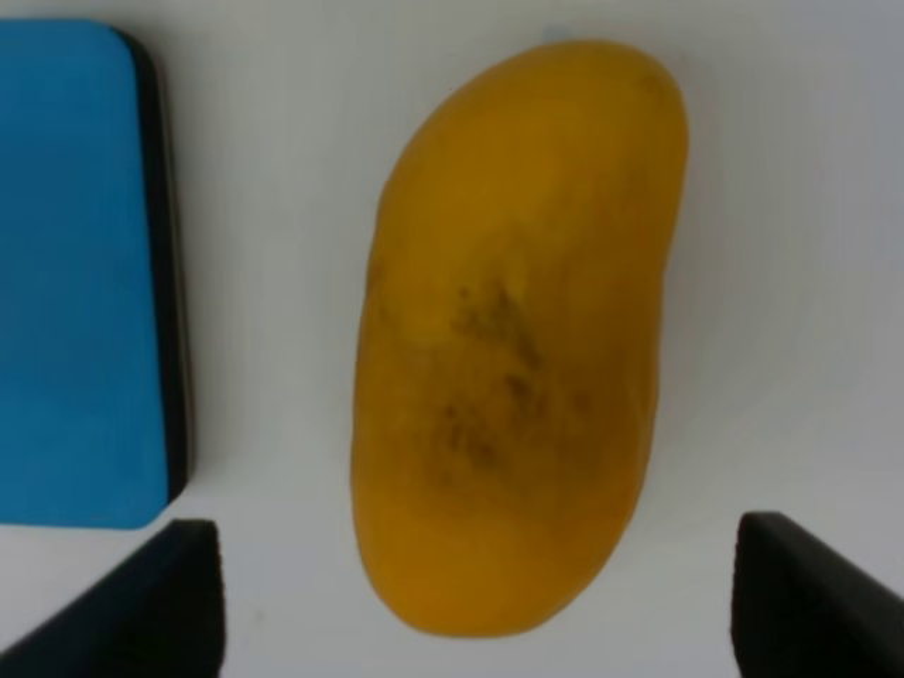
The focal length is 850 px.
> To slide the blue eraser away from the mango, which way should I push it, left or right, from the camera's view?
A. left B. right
A. left
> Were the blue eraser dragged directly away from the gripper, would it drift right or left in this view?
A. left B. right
A. left
